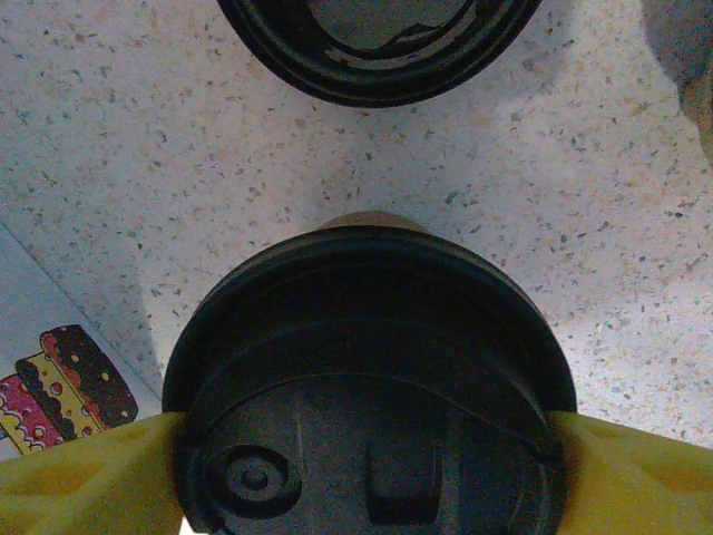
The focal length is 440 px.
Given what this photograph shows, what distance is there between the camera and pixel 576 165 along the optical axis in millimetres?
160

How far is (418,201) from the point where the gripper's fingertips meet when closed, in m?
0.10

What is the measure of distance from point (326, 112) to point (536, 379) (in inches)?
4.56

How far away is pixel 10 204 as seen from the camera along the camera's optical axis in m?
0.17

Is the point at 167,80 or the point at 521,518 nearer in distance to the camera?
the point at 521,518

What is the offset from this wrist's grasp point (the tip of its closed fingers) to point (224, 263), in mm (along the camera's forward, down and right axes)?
(86, -38, -56)

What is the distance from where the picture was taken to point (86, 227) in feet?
0.58

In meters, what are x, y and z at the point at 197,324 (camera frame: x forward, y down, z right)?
(0.087, 0.011, -0.032)

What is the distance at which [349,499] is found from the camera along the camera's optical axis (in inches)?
3.24

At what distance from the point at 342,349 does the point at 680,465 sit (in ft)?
0.19

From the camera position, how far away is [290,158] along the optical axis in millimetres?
164

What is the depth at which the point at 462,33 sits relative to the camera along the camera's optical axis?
0.369ft

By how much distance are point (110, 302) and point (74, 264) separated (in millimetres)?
21

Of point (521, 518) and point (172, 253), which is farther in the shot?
point (172, 253)

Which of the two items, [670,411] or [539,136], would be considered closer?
[539,136]

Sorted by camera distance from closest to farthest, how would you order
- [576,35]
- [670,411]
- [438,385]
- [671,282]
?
[438,385] → [576,35] → [671,282] → [670,411]

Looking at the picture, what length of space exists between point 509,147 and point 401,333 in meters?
0.12

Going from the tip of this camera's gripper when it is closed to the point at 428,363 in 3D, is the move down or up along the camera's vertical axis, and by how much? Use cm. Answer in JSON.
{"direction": "up", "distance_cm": 2.0}

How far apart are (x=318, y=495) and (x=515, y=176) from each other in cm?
13.0

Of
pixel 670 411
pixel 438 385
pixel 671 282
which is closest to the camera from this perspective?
pixel 438 385

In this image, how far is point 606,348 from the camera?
185 millimetres

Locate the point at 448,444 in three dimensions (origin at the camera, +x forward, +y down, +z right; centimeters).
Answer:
(7.7, 3.0, 1.6)

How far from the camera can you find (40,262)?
183 millimetres

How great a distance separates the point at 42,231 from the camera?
17.8cm

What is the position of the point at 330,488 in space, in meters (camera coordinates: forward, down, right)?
(0.082, 0.041, -0.005)

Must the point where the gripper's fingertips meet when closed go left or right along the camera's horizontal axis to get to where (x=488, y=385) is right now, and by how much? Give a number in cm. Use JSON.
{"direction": "right", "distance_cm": 2.0}

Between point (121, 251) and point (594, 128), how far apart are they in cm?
18.9
